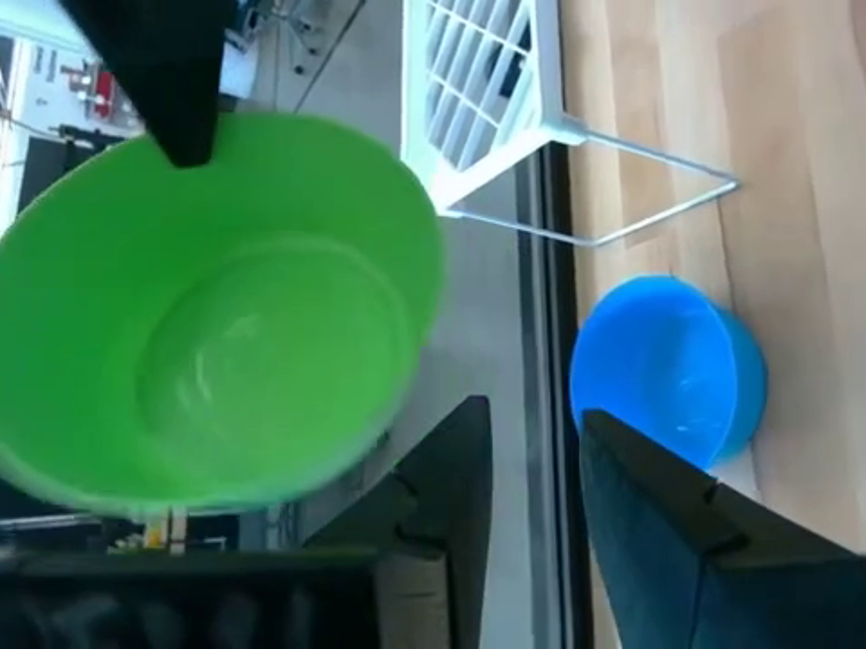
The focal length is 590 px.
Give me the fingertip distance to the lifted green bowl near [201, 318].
about 0.133 m
